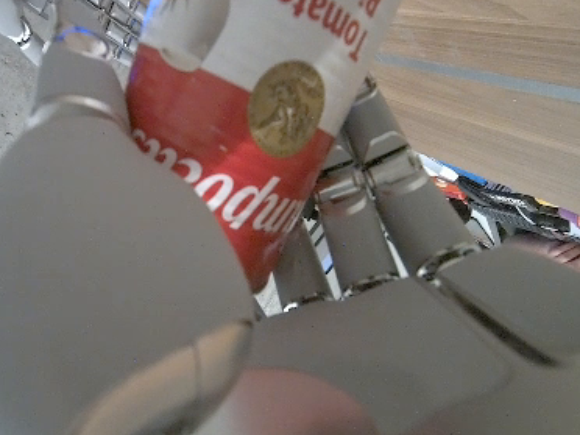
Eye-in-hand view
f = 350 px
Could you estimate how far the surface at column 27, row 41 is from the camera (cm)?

30.8 centimeters.

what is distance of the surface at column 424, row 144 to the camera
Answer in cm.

59.5 centimeters.

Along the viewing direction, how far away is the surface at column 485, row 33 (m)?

0.311 meters.

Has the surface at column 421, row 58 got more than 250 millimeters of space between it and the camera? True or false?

True.

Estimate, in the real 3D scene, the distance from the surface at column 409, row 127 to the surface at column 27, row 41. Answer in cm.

50.9 centimeters.

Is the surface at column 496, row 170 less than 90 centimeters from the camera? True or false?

True.

